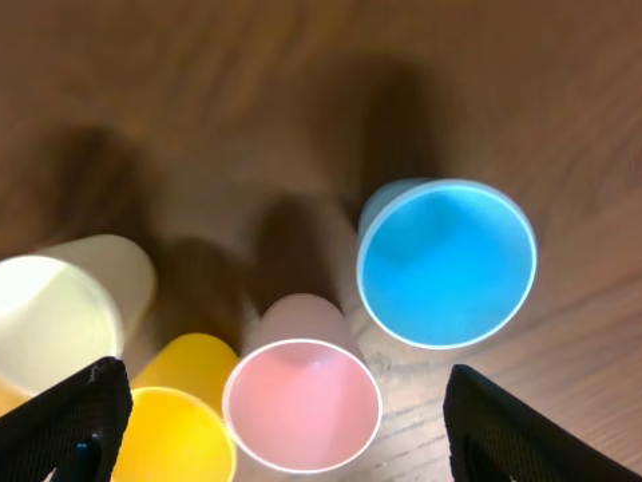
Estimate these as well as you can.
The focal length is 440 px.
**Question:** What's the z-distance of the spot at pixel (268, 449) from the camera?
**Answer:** ~22.3 cm

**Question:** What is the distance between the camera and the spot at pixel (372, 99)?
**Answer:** ~25.4 cm

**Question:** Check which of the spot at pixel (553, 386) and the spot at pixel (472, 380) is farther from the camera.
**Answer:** The spot at pixel (553, 386)

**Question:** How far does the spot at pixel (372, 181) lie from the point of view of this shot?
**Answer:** ~26.7 cm

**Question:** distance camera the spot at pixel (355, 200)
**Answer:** ~26.9 cm

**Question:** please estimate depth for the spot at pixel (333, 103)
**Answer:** ~25.4 cm

